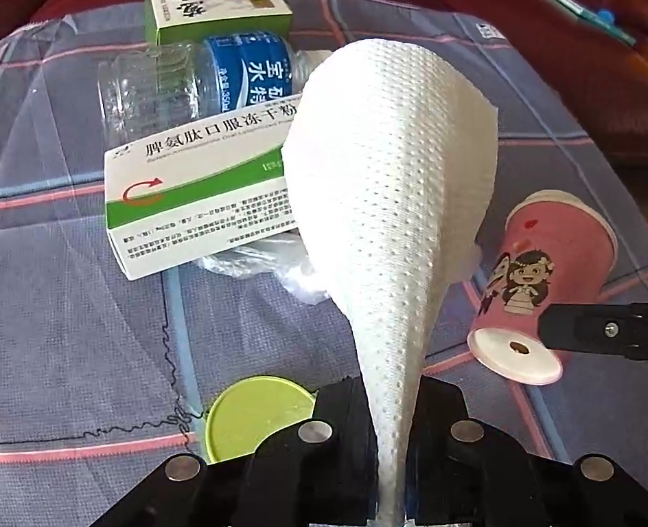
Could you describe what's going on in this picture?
A black gripper is holding a white, dimpled tissue or cloth that fans out at the top. Around it on a striped cloth are a clear plastic bottle with a blue label, a white and green medicine box, a pink paper cup lying on its side and a round lime-green item. Part of another green box is visible at the top.
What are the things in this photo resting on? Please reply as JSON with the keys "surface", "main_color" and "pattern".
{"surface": "cloth", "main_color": "grayish blue", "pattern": "pink and light blue stripes"}
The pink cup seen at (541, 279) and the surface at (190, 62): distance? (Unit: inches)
It's about 8.6 inches.
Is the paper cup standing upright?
No, it's tipped over.
